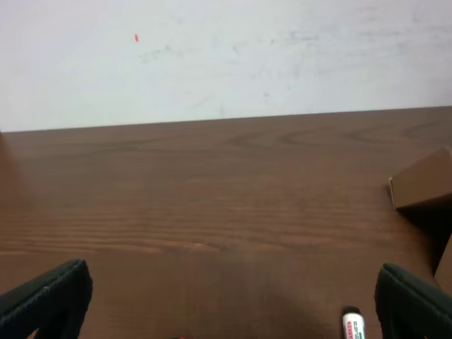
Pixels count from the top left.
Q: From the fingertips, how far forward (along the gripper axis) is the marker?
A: 3.7 in
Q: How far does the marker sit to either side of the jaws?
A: right by 3.8 in
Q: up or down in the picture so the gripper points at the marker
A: down
